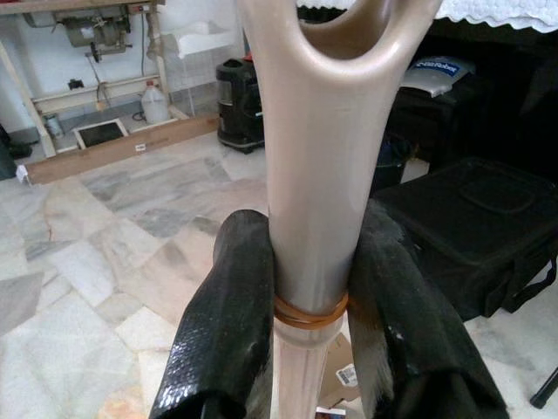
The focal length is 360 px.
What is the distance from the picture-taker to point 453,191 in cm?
102.9

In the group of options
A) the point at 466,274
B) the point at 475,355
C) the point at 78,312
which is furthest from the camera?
the point at 78,312

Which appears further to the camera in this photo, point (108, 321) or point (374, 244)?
point (108, 321)

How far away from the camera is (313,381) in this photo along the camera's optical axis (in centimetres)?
13.5

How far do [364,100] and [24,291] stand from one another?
136.1 cm

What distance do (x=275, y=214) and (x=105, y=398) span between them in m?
0.977

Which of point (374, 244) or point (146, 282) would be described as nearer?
point (374, 244)

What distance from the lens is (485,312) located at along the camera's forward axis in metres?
0.952

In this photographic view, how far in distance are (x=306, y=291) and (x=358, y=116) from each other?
4.3 centimetres

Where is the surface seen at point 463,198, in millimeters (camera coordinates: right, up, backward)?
(504, 25, -1001)

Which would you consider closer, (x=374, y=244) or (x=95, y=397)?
(x=374, y=244)

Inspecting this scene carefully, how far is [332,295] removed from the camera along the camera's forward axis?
88 mm

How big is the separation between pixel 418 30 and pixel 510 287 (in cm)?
105.0

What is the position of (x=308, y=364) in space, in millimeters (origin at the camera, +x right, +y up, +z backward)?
(8, -51, -117)

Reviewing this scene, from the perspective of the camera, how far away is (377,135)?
6.8cm

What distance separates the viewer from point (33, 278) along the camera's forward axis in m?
1.152

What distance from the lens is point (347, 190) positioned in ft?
0.226

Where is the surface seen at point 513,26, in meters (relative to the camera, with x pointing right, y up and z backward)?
(0.613, 0.482, -0.953)

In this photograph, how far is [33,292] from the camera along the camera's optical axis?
1.101 meters

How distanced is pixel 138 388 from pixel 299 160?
0.970m

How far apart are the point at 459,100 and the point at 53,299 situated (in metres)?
1.368

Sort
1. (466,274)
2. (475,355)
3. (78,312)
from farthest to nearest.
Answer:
(78,312)
(466,274)
(475,355)

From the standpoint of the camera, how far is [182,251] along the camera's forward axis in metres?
1.211
